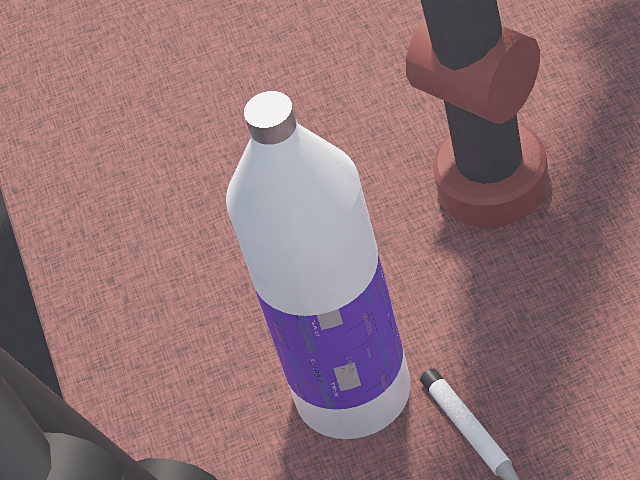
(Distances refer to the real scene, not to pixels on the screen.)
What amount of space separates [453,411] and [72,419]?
0.382 metres

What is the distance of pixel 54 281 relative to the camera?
1.467m

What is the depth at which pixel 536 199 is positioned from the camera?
55.55 inches

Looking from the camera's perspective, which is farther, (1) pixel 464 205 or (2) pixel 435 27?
(1) pixel 464 205

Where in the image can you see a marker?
(468, 424)

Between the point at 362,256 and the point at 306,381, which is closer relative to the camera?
the point at 362,256

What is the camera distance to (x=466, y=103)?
4.311 feet

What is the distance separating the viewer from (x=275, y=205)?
1.133 metres

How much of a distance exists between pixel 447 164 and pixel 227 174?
0.196 meters

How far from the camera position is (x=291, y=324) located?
1217 millimetres

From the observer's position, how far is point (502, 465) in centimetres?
126.9

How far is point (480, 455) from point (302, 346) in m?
0.157

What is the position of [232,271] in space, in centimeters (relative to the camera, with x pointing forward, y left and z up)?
(143.9, 7.0, -2.5)

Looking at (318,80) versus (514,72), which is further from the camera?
(318,80)

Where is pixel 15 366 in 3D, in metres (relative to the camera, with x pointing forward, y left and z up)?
(0.975, 0.164, -0.068)

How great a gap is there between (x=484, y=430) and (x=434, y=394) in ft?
0.163

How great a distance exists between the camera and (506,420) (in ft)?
4.288

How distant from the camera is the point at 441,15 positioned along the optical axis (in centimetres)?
125.9
